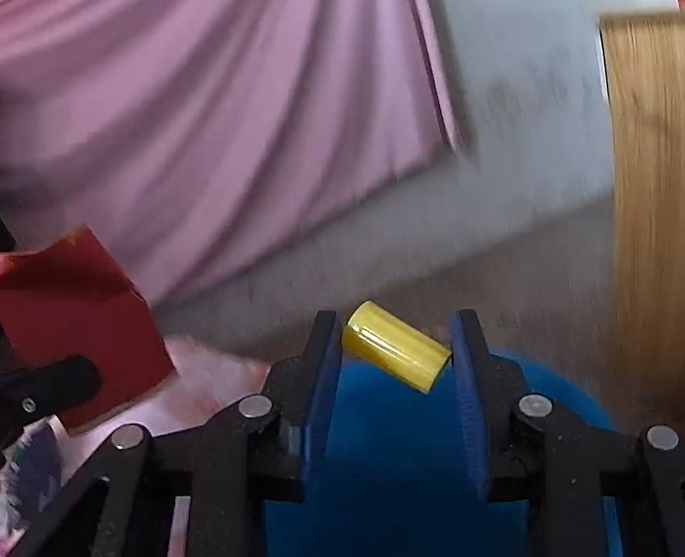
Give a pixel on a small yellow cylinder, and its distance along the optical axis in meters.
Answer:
[395, 346], 0.111 meters

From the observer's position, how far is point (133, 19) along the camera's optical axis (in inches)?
32.21

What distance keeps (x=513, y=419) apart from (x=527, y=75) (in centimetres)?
145.6

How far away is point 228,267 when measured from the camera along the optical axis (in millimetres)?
1125

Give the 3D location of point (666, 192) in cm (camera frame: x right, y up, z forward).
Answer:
(48.6, 11.4, 50.1)

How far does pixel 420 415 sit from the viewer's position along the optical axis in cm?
34.7

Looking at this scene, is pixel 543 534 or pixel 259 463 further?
pixel 259 463

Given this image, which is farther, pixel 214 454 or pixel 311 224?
pixel 311 224

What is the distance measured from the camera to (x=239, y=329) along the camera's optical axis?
1.26 metres

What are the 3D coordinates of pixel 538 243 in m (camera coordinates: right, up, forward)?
(0.662, 0.108, 1.344)

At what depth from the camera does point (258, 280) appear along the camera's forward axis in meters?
1.22

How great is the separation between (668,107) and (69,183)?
1.26 m

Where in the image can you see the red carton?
(72, 325)

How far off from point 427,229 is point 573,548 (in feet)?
4.30

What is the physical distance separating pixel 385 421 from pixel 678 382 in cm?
62.4

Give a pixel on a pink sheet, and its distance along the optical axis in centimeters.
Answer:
(176, 82), 90.6 centimeters

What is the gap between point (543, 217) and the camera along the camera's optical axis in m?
1.45

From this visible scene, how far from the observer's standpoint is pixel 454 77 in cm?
115.2

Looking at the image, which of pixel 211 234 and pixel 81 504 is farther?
pixel 211 234

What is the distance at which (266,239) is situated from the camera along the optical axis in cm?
112.1
